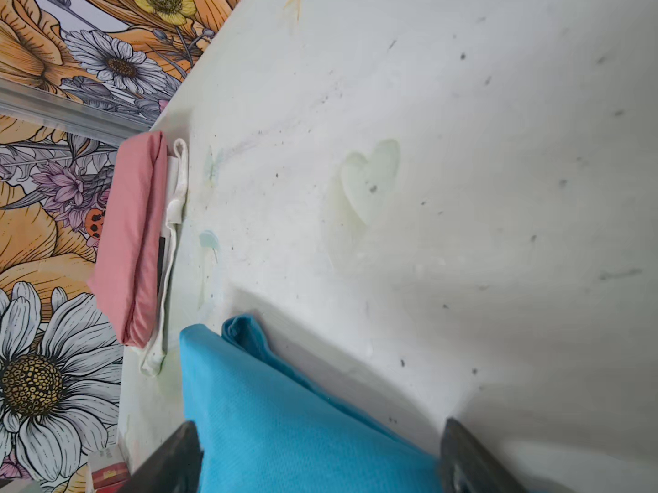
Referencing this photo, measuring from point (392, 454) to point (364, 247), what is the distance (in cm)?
7.5

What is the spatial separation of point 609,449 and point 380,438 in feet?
0.21

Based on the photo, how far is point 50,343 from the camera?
53.0 centimetres

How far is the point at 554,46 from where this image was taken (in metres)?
0.09

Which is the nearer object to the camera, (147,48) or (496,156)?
(496,156)

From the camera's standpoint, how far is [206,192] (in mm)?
295

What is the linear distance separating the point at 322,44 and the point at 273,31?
6.7 centimetres

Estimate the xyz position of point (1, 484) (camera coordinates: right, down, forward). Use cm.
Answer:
(-21.6, 14.6, 18.9)

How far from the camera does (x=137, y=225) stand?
0.33 metres

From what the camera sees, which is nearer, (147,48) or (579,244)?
(579,244)

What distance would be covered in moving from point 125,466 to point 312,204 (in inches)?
21.51

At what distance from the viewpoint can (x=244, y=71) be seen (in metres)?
0.25

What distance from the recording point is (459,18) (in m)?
0.12

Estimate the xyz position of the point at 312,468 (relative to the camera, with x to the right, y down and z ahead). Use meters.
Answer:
(-0.006, 0.076, 0.110)

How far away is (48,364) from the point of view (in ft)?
1.73

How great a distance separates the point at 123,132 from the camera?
0.60 m

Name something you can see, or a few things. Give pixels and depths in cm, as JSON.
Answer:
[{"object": "shirt", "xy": [292, 437], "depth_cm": 11.9}]

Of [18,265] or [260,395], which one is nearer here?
[260,395]
